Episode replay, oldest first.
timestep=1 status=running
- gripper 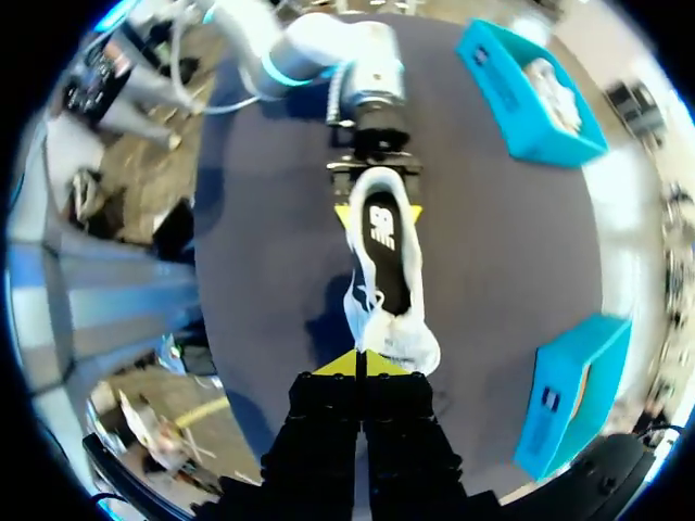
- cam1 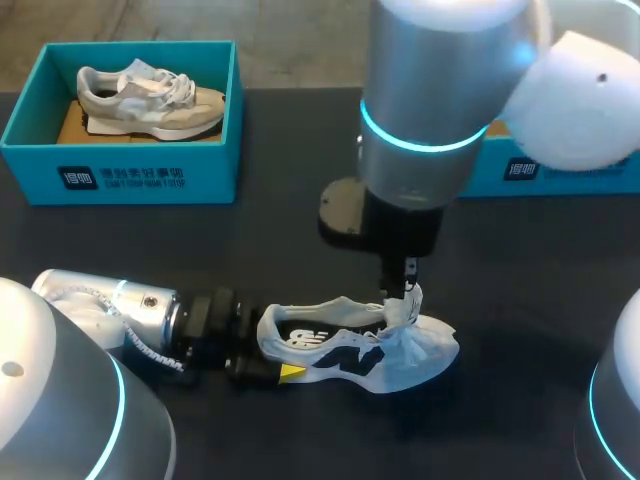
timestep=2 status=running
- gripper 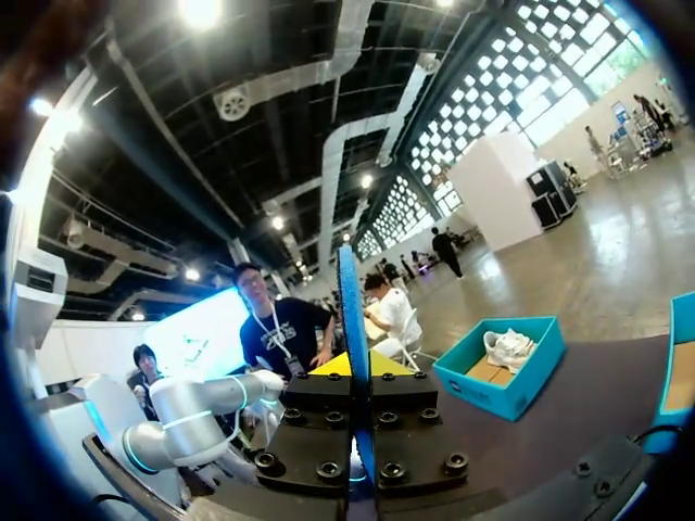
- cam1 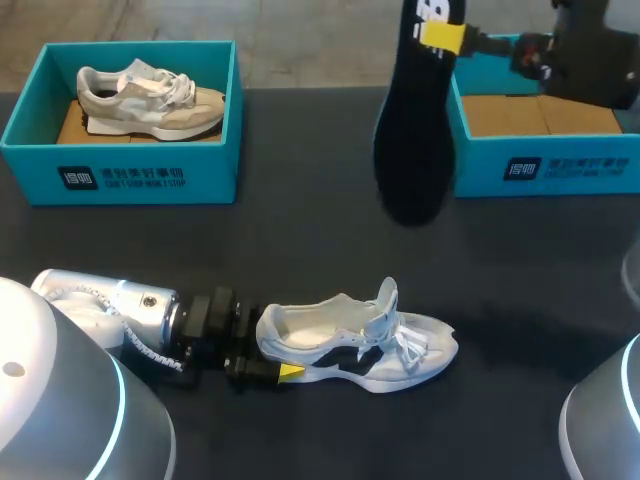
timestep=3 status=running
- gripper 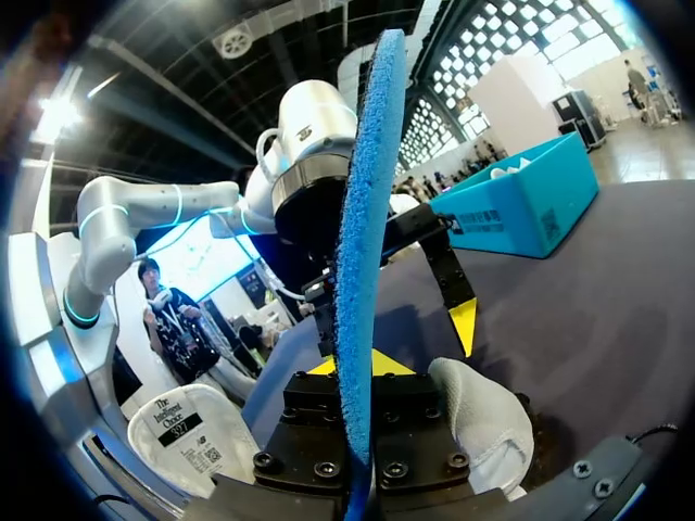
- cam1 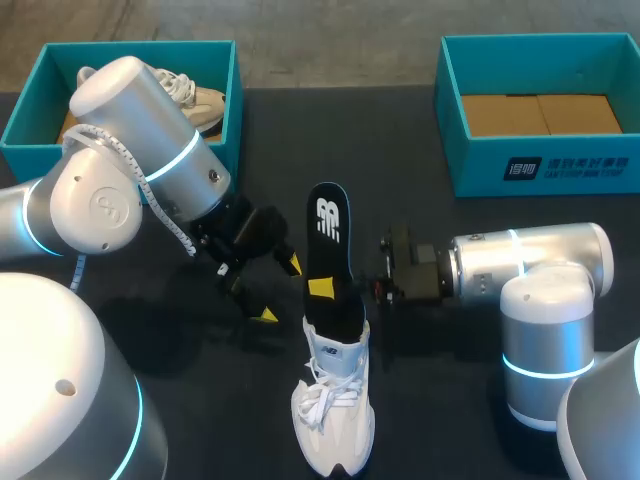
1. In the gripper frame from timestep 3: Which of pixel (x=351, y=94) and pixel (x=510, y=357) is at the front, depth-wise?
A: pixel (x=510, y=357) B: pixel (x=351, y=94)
A
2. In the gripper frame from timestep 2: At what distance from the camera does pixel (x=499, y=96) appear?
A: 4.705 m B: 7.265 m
A
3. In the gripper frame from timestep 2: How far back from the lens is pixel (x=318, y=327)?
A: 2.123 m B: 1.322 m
B
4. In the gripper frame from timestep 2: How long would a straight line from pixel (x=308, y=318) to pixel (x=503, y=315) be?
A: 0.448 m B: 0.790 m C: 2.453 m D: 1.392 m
C
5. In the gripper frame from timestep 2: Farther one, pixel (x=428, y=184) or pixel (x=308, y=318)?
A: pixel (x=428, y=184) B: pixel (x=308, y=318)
A
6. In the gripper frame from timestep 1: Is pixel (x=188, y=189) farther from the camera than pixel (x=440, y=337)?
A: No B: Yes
B
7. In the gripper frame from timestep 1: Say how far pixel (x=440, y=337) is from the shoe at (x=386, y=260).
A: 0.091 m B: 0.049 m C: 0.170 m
C
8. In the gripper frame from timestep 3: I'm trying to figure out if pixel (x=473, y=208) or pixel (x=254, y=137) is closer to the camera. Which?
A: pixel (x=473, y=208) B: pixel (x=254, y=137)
A
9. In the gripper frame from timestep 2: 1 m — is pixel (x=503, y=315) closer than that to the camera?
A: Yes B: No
B
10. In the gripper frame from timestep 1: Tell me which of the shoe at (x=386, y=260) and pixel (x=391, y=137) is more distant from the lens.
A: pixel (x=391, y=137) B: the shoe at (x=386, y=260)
B
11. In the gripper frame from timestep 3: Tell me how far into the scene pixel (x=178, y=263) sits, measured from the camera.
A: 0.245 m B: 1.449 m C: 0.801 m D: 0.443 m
B
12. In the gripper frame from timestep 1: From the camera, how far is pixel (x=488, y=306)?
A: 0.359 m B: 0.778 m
A
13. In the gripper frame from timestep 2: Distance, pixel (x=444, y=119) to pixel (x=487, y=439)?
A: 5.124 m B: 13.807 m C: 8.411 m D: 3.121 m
C
